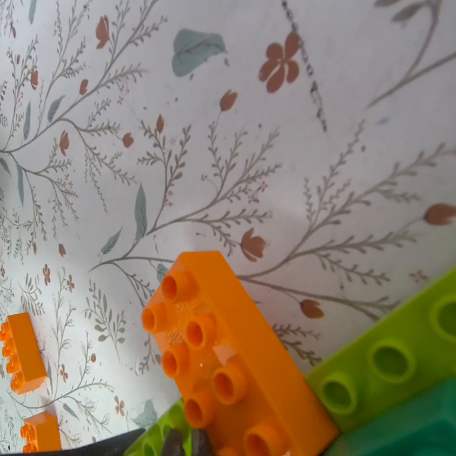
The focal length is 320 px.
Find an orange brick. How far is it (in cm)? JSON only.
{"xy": [249, 397], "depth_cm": 8.3}
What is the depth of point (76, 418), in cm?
25.8
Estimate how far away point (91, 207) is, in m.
0.212
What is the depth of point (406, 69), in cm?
8.7
